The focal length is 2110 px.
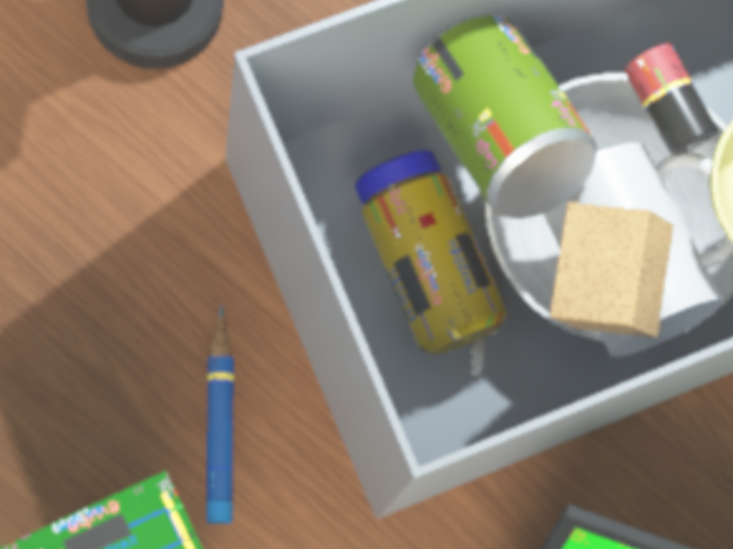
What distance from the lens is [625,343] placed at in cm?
128.6

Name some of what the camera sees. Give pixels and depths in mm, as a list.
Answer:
- marker (220, 426): 1351 mm

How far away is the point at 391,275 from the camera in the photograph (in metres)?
1.36

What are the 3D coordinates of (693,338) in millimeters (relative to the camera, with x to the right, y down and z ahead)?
(219, 43, 1406)

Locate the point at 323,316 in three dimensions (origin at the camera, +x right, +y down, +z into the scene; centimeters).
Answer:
(-2.5, 2.5, 124.7)

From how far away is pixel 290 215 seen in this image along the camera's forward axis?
1.22 m

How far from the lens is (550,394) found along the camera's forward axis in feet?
4.56

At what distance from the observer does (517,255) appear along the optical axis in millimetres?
1384

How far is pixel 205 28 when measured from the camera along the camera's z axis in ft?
4.56

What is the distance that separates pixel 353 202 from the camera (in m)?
1.41

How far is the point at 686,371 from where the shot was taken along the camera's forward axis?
1220 mm

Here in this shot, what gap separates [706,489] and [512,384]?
0.478 ft
